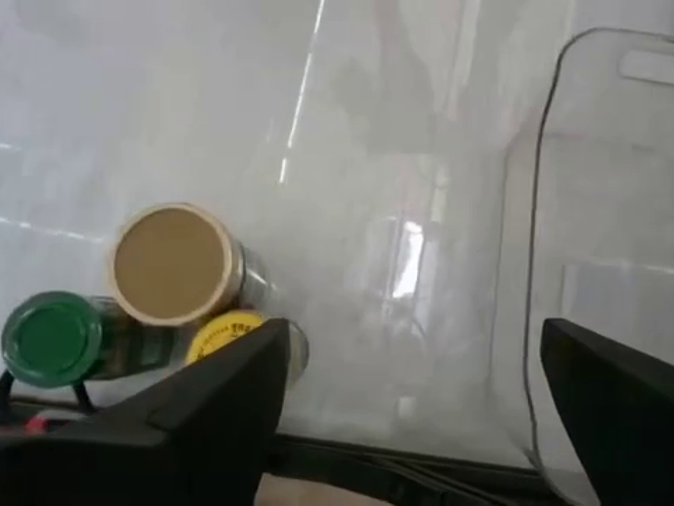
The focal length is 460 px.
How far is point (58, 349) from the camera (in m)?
0.208
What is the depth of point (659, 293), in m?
0.344
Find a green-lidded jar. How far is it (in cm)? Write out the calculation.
Pixel: (73, 342)
Edge pixels: (83, 297), (93, 378)
Size in pixels = √((93 − 83)² + (378 − 297)²) = 82 px
True size ≈ 3.9 cm
Depth = focal length × true size ÷ size in pixels = 460 × 3.9 ÷ 82 = 21.9 cm
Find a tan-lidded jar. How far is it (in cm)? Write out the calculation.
Pixel: (186, 271)
Edge pixels: (165, 204), (199, 322)
Size in pixels = √((199 − 165)² + (322 − 204)²) = 123 px
True size ≈ 5.9 cm
Depth = focal length × true size ÷ size in pixels = 460 × 5.9 ÷ 123 = 22.1 cm
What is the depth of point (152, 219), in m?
0.217
